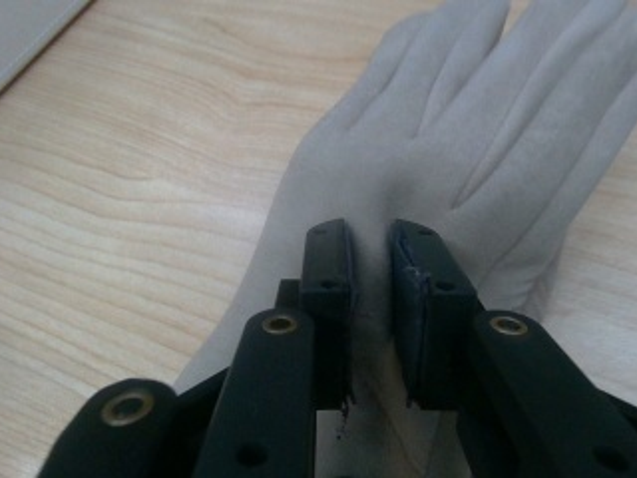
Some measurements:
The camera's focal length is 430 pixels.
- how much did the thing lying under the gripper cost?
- i can't tell its price from a photo.
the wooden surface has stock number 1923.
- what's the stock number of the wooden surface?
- its stock number is 1923.
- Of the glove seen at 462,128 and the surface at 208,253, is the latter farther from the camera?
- yep
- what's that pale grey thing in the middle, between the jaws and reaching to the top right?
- it's a glove lying flat.
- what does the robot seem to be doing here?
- it looks like it's about to pick up a glove, or has just let go of it.
